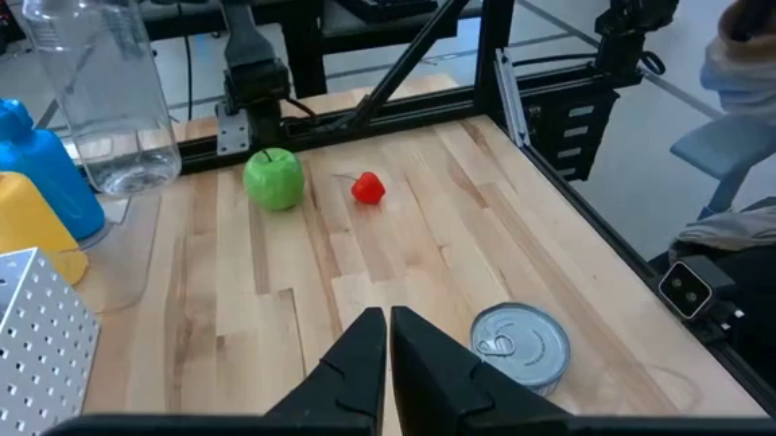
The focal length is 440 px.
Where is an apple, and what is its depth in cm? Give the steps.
Pixel: (274, 170)
Edges: (273, 148), (273, 209)
Size in pixels = 209 - 148 = 61 px
Real size: about 7.9 cm
Distance from the camera = focal length * real size / size in pixels = 440 * 7.9 / 61 = 57.0 cm
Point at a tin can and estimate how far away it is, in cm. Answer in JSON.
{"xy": [520, 342], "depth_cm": 38.7}
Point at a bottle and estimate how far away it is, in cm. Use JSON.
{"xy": [28, 152], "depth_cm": 48.8}
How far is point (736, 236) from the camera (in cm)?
71.8
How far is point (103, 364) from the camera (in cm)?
44.7
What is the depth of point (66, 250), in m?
0.51
